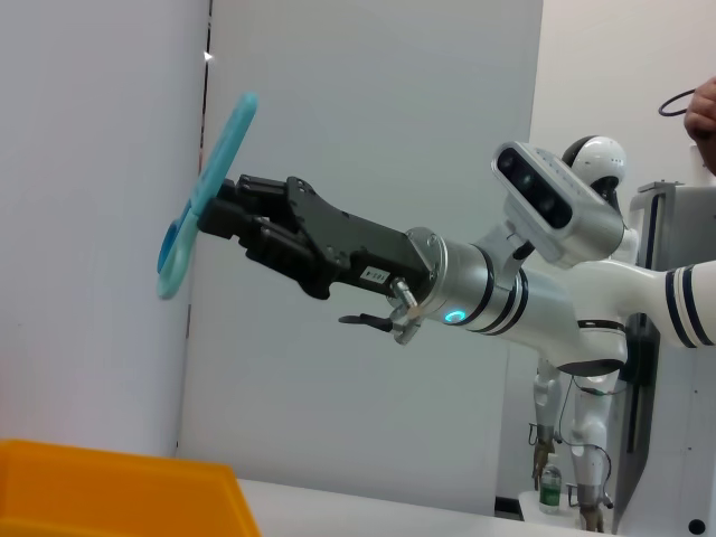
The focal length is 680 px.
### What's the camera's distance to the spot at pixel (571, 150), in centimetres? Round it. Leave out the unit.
204

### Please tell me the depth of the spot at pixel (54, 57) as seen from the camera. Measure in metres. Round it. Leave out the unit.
0.55

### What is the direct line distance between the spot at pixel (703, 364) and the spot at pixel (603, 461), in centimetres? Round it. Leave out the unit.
40

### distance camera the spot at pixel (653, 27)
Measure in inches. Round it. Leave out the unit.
89

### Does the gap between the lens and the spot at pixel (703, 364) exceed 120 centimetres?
Yes

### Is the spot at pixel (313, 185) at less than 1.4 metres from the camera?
Yes

